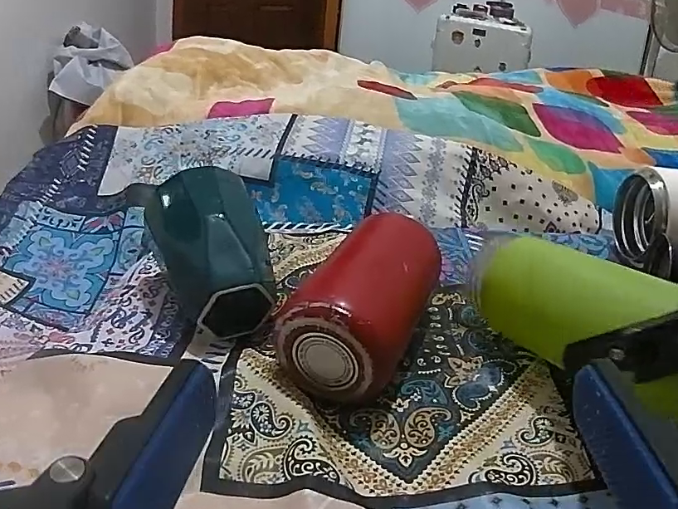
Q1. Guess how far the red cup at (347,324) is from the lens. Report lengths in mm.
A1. I'd estimate 213 mm.

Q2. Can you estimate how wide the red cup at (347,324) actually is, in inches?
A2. It measures about 2.2 in.

